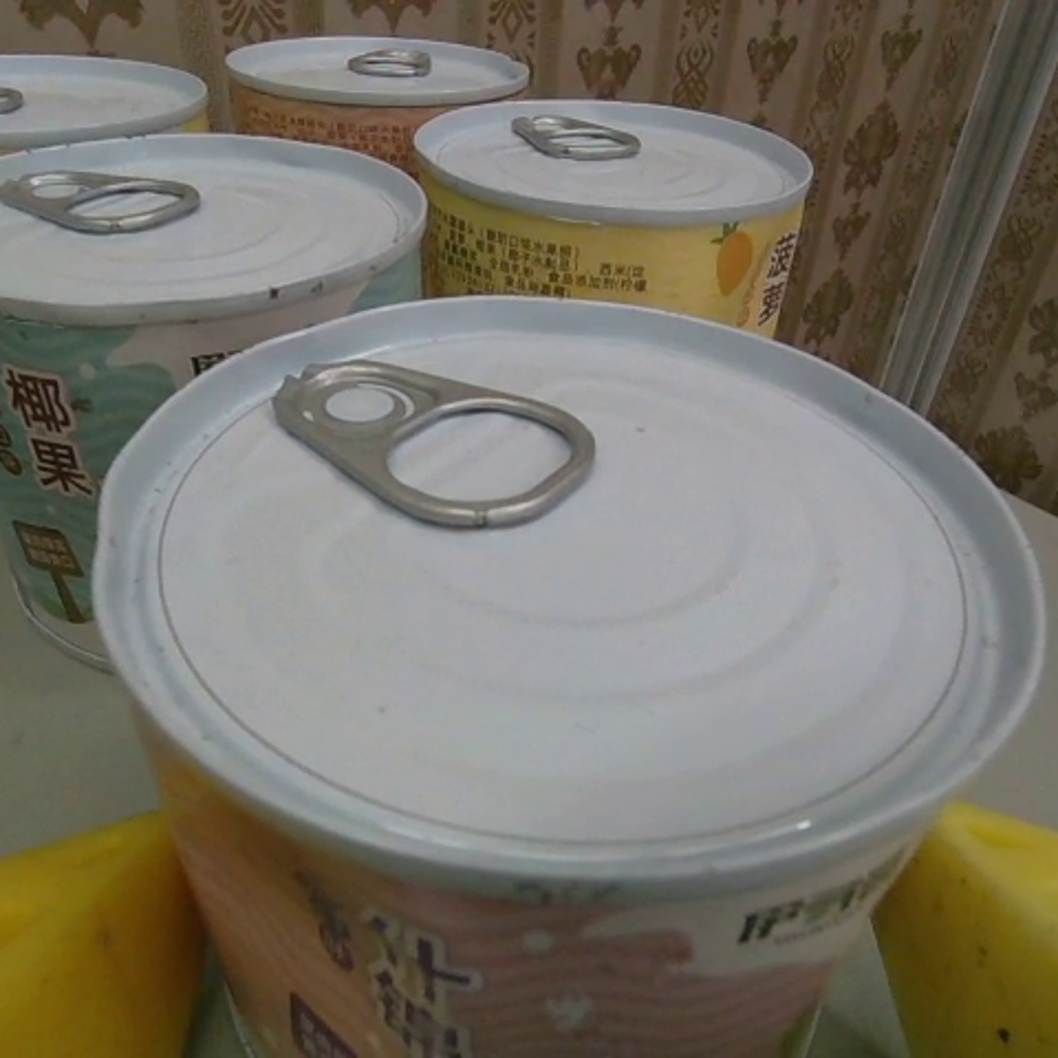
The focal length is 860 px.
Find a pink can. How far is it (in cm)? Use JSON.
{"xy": [563, 640], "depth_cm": 6.0}
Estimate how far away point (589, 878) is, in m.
0.045
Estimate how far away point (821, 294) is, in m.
0.748
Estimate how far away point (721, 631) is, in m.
0.062
